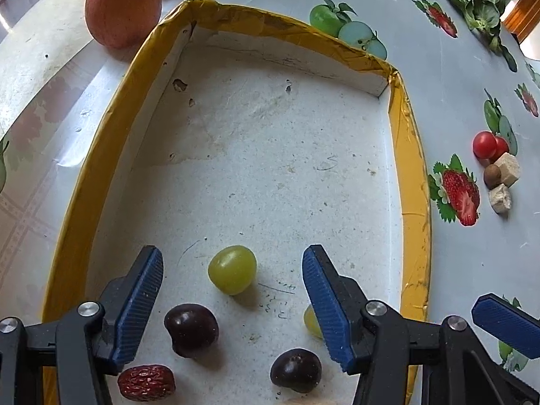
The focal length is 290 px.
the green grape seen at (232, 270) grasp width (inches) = 1.0
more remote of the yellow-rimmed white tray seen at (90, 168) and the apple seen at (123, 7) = apple
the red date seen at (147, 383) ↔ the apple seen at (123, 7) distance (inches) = 9.8
